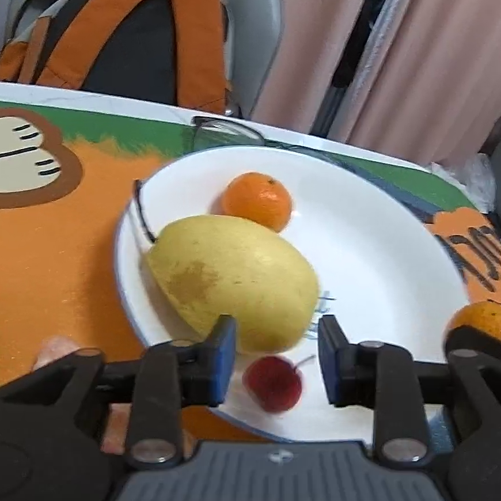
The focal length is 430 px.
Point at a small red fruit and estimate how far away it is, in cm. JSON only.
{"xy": [272, 381], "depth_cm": 17.4}
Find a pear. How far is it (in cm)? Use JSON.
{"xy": [214, 266], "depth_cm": 17.5}
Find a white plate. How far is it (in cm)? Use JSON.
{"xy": [390, 282], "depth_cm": 27.6}
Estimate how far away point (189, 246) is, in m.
0.181
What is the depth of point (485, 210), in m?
1.745
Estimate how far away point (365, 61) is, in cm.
151.3
